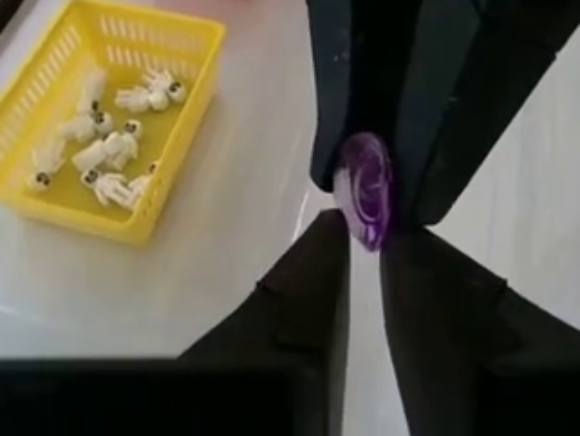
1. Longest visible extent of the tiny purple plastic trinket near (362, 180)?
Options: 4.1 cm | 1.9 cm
1.9 cm
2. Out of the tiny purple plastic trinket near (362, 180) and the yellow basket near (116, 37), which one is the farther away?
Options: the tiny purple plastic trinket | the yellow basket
the yellow basket
